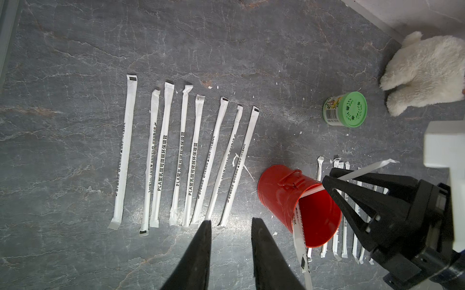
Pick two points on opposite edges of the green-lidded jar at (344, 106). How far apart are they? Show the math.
Physical size ≈ 6.1 cm
Edge pixels: (344, 94), (344, 126)
Size in pixels = 126 - 94 = 32 px
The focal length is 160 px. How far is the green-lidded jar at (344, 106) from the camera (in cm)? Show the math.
Distance from the camera = focal length · physical size / size in pixels = 160 · 6.1 / 32 = 30.5 cm
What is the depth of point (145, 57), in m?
0.263
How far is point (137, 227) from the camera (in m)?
0.278
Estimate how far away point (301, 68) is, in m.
0.348
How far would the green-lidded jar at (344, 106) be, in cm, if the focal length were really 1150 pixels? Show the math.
Distance from the camera = focal length · physical size / size in pixels = 1150 · 6.1 / 32 = 219.2 cm
